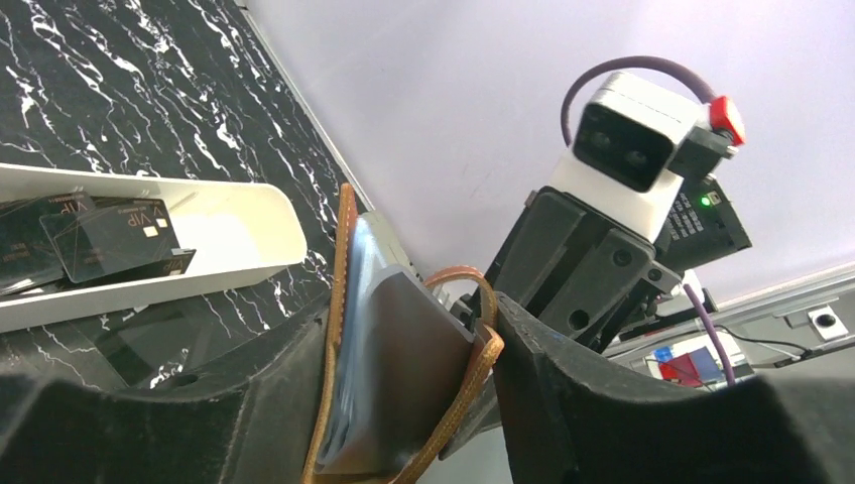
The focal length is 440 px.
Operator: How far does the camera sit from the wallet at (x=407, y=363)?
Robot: 127 mm
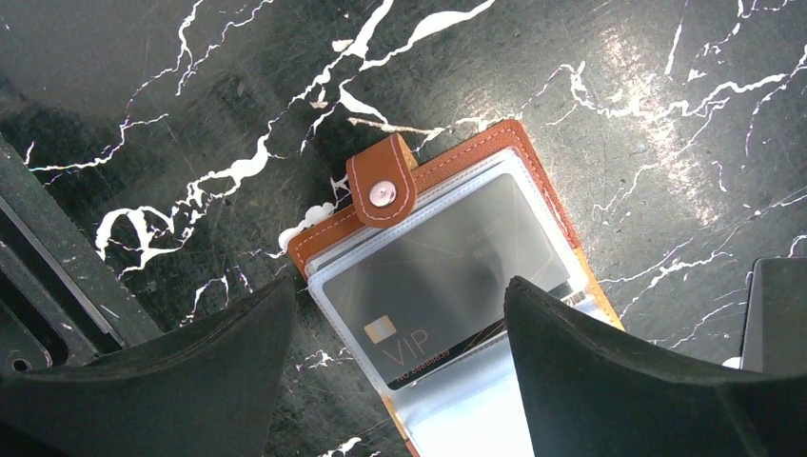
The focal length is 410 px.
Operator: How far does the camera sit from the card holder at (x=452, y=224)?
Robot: 156 mm
